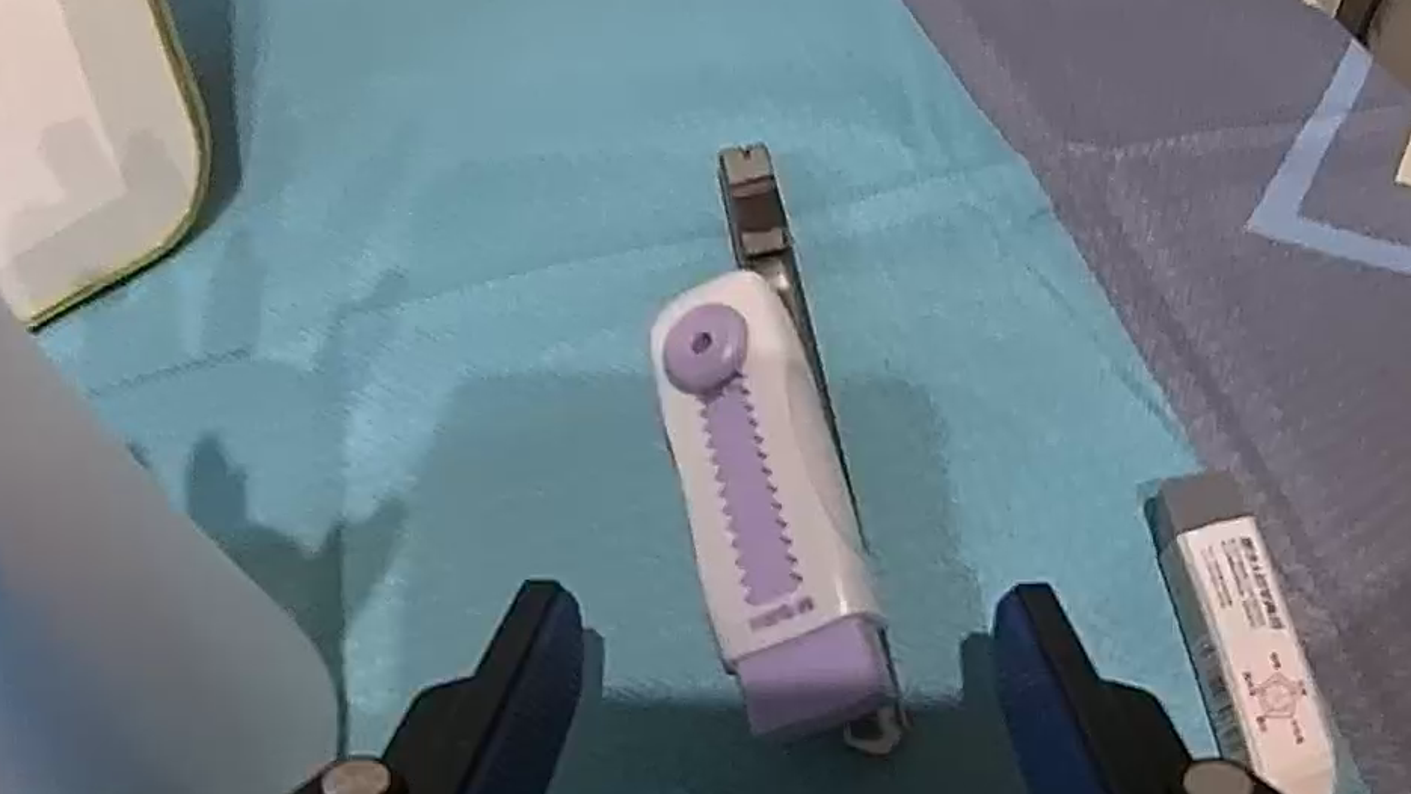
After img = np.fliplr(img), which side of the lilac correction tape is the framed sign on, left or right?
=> right
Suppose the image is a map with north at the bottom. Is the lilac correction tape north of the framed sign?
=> yes
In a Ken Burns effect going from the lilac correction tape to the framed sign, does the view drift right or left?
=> left
